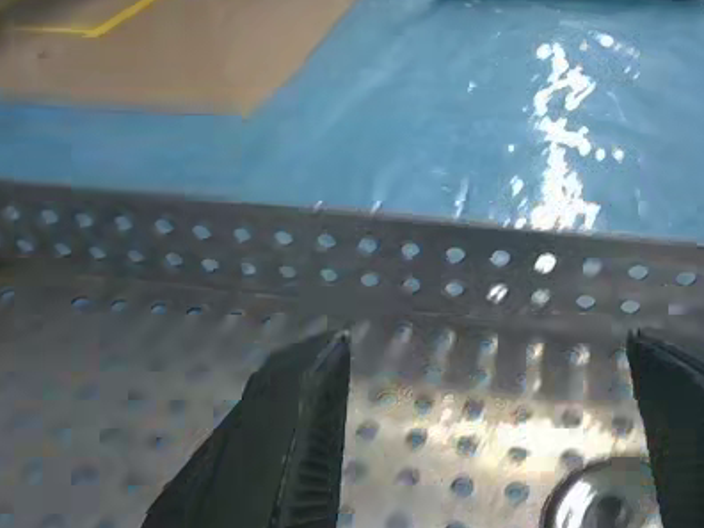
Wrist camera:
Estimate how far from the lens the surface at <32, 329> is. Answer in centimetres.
24.8 centimetres.

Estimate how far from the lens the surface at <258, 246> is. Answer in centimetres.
25.0 centimetres.

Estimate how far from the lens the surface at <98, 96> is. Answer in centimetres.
40.7 centimetres.

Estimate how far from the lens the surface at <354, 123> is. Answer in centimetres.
36.2 centimetres.

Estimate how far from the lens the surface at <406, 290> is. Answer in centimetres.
24.3 centimetres.

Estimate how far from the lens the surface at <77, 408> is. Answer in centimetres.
21.7 centimetres.

